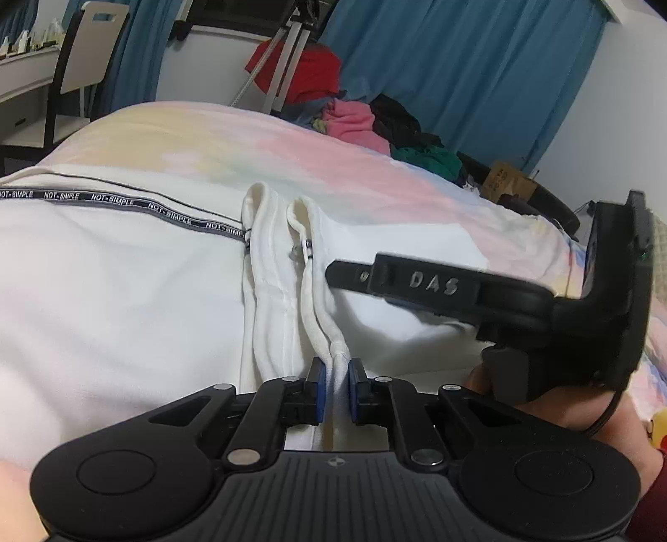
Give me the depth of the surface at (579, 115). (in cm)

139.9 cm

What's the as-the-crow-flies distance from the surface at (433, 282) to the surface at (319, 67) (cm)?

133.1 cm

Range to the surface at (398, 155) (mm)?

1295 mm

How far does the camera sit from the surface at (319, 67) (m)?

1.120 m

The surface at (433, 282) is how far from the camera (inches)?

4.4 in

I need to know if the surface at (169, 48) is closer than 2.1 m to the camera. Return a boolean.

true

